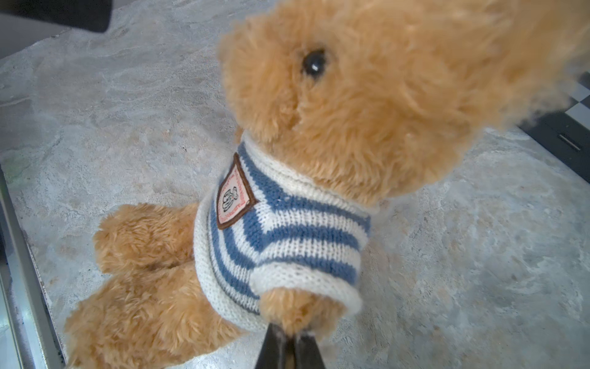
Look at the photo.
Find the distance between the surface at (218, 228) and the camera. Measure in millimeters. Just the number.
122
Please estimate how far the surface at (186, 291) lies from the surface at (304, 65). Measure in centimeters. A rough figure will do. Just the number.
14
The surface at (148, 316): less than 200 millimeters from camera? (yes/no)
yes
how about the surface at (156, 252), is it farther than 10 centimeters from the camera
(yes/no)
yes
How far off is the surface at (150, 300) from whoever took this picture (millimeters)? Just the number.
135
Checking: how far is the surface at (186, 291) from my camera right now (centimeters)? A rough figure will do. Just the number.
13
